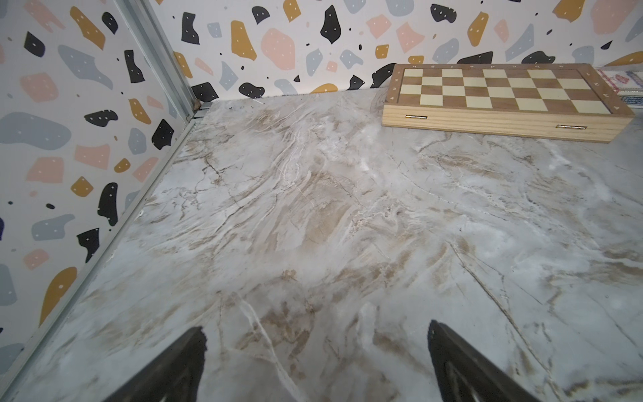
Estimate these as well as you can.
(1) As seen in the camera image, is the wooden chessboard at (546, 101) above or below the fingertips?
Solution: above
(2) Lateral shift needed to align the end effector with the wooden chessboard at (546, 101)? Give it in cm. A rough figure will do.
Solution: right: 25
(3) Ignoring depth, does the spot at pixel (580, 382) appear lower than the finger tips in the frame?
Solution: yes
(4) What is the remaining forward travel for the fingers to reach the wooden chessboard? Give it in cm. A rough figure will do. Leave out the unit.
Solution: 21
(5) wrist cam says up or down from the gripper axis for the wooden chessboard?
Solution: up
